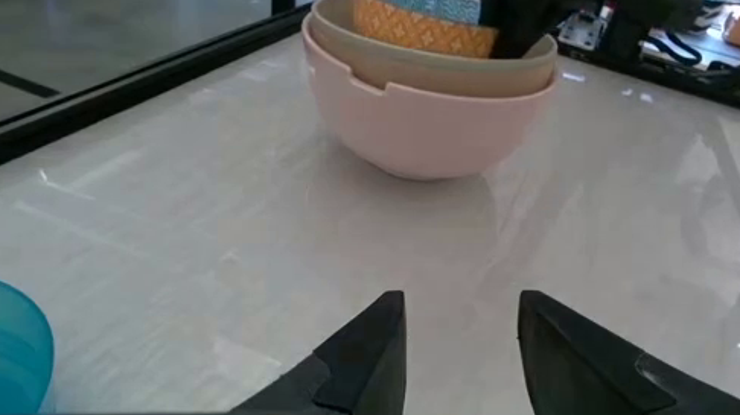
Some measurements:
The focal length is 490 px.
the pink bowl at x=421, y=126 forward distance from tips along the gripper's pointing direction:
20 cm.
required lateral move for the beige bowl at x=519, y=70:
Right.
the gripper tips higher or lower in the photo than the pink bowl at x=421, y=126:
Lower.
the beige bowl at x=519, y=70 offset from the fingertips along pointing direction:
21 cm.
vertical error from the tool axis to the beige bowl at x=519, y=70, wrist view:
Up by 4 cm.
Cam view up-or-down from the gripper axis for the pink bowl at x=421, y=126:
Up.
